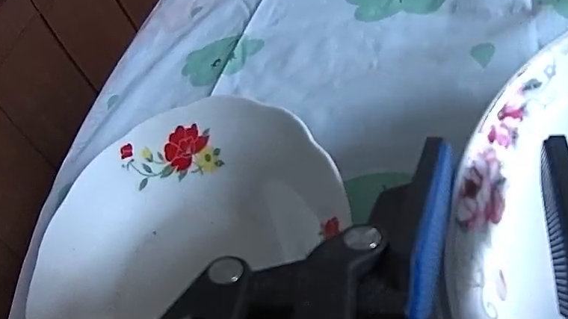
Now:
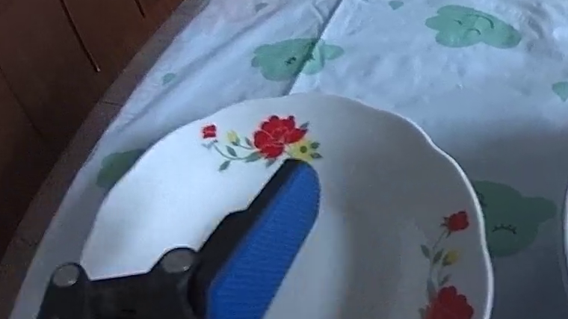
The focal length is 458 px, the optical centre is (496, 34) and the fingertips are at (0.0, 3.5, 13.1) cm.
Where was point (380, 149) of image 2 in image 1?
[270, 149]
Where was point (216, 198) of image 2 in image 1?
[140, 218]
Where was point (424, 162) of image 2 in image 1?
[307, 160]
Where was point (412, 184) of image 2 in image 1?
[300, 185]
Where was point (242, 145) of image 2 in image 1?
[156, 160]
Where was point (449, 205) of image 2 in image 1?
[326, 209]
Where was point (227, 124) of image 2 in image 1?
[141, 141]
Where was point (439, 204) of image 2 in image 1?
[318, 208]
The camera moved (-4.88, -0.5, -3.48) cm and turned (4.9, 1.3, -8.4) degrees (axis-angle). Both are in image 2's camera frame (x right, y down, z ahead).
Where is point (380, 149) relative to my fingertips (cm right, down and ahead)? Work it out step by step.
In image 1: (270, 149)
Lens distortion: too large to triangulate
Estimated depth: about 19.0 cm
Right of the camera: about -5.1 cm
Down from the camera: about 5.0 cm
Offset = (right, down, depth) - fingertips = (-5.1, 5.0, 19.0) - (0.0, 3.5, 13.1) = (-5.1, 1.5, 5.9) cm
Between the fingers? no
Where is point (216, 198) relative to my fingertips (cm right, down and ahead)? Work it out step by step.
In image 1: (140, 218)
Lens distortion: too large to triangulate
Estimated depth: about 17.6 cm
Right of the camera: about -13.2 cm
Down from the camera: about 7.7 cm
Offset = (right, down, depth) - fingertips = (-13.2, 7.7, 17.6) - (0.0, 3.5, 13.1) = (-13.2, 4.2, 4.5) cm
Between the fingers? no
